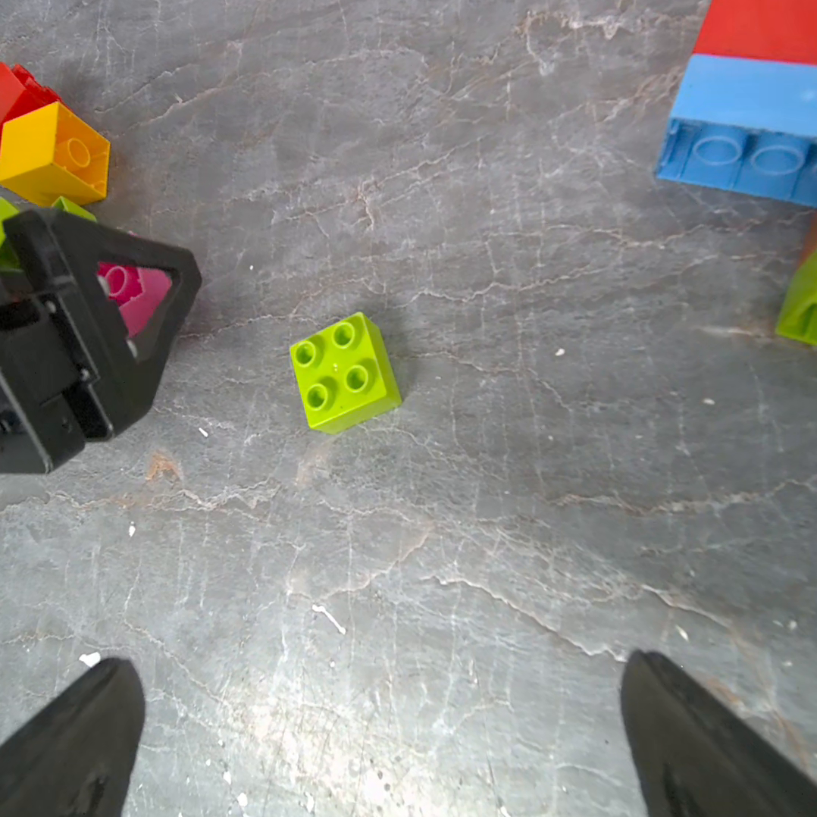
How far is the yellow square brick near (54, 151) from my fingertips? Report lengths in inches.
The fingertips are 10.6 inches from the yellow square brick near (54, 151).
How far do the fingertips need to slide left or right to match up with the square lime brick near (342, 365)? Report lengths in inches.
0.6 inches to the left or so.
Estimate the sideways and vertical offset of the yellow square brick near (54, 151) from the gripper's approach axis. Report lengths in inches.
The alignment correction needed for the yellow square brick near (54, 151) in the gripper's own frame is 6.3 inches to the left and 2.9 inches up.
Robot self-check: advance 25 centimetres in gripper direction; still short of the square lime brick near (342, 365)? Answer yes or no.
no
